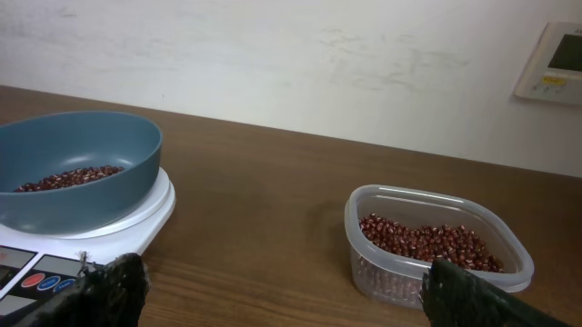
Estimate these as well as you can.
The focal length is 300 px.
Which is nearer in depth, the spot at pixel (136, 260) or the spot at pixel (54, 162)?
[A] the spot at pixel (54, 162)
[B] the spot at pixel (136, 260)
=> [B]
Could you estimate how far the spot at pixel (249, 132) is from the camera?
[A] 86.6cm
[B] 60.2cm
=> [B]
Guess how far the spot at pixel (19, 166) is from the lens.
[A] 50.6cm
[B] 30.9cm
=> [B]
